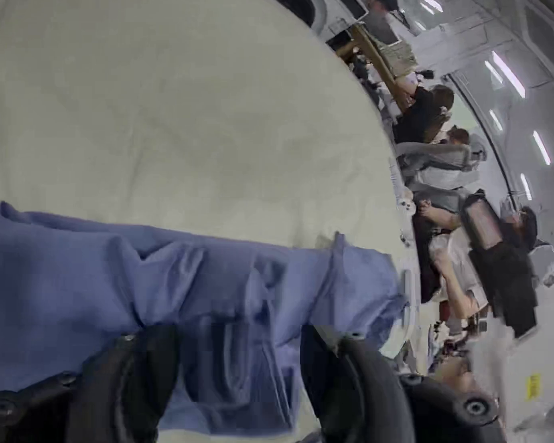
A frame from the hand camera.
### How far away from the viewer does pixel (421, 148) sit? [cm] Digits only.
121.8

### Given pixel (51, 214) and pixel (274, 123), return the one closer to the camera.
pixel (51, 214)

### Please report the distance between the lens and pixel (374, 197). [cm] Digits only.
51.9

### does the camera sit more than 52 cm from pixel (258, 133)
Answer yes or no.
no

